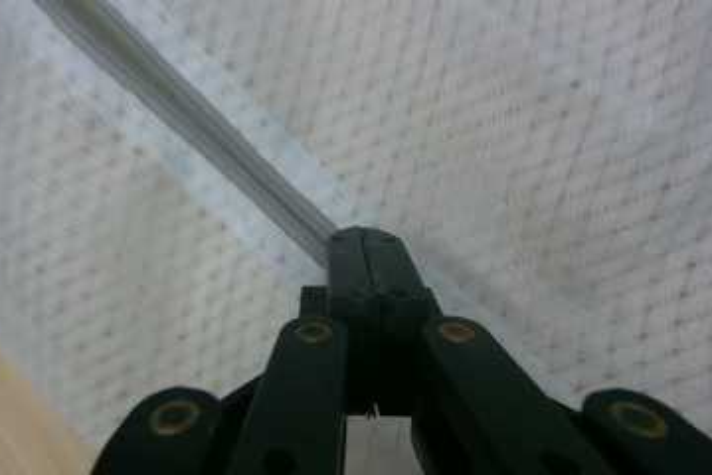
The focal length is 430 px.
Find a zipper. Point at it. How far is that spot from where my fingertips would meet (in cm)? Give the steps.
Where the fingertips would meet: at (357, 262), depth ~ 11.2 cm
Zipper: at (192, 109), depth ~ 13.4 cm
Ahead = object depth - fingertip depth = 13.4 - 11.2 = 2.2 cm
Right of the fingertips ~ -5.0 cm
Down from the fingertips ~ -4.6 cm
Straight-line distance = sqrt(ahead**2 + right**2 + down**2) = sqrt(2.2**2 + (-5.0)**2 + (-4.6)**2) = 7.1 cm
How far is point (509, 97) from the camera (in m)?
0.117
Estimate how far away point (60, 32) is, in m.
0.145
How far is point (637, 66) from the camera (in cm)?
11.2
